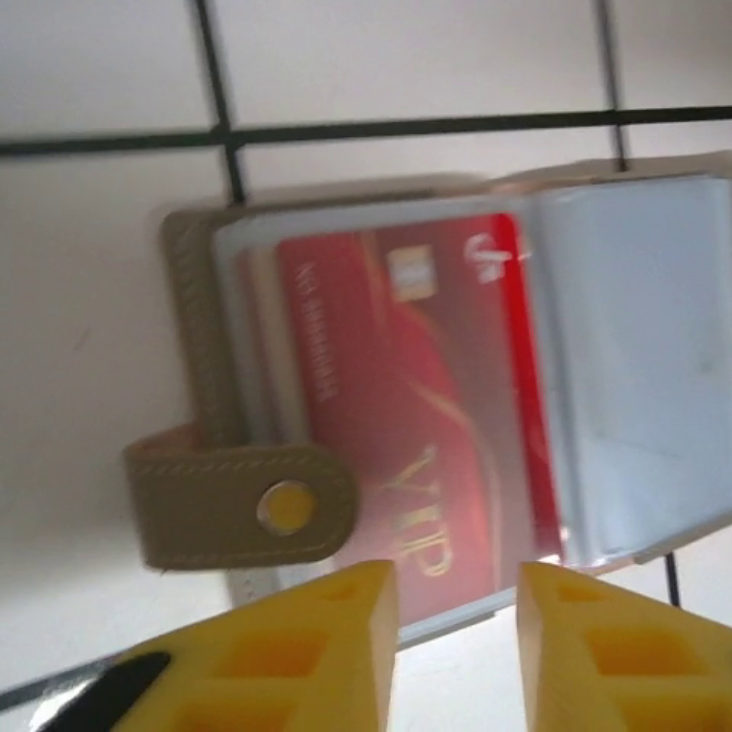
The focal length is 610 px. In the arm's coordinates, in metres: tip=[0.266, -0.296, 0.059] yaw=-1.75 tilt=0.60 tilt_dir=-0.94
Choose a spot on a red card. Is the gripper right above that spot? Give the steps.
Red card: pixel (421, 412)
Spot straight below the gripper: (375, 521)
Error right in the image ≈ 0.010 m
Error up in the image ≈ 0.024 m
Image right, in the arm's axes = (cos(yaw), sin(yaw)) = (cos(-1.75), sin(-1.75)) = (-0.178, -0.984)
Image up, in the arm's axes = (-sin(yaw), cos(yaw)) = (0.984, -0.178)
Move = error right * image right + error up * image up = 0.010 * (-0.178, -0.984) + 0.024 * (0.984, -0.178) = (0.022, -0.014) m
Goal = tip + move = (0.266, -0.296) + (0.022, -0.014) = (0.288, -0.310) m
Distance to move = sqrt(0.022^2 + (-0.014)^2) = 0.026 m
Lined up (within 0.02 m)? 0.026 >= 0.02, so no
